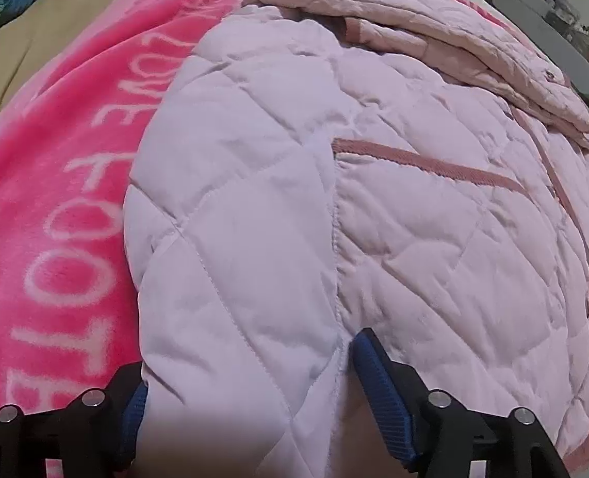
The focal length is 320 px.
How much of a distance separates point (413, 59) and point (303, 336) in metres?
0.265

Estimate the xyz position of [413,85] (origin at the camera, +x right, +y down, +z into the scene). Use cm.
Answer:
(9.2, -11.6, 20.9)

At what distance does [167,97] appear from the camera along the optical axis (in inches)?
5.71

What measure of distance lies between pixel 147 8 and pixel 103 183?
0.240 m

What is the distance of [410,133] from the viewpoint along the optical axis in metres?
0.167

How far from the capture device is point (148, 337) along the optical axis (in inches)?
3.20

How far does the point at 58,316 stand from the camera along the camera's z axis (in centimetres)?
10.8

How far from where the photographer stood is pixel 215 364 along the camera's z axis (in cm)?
8.2

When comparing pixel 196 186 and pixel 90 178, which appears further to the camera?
pixel 90 178

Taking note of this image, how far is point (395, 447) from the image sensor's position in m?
0.067

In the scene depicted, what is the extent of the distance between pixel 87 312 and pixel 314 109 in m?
0.144

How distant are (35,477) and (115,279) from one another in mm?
90

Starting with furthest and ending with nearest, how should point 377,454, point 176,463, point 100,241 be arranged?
point 100,241 > point 377,454 > point 176,463

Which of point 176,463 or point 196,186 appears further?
point 196,186

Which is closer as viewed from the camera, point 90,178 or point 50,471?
point 50,471

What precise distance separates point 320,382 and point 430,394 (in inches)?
1.46

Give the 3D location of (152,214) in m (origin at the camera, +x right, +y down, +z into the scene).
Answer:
(-0.049, -0.009, 0.103)

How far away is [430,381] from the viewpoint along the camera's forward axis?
10.2 centimetres

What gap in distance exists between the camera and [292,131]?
5.48 inches

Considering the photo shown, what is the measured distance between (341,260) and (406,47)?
8.98 inches

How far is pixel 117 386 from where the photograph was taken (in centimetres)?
7.3

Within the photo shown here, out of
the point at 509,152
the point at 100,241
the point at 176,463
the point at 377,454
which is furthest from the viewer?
the point at 509,152

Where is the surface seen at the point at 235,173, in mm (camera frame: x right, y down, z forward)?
(-22, -25, 116)
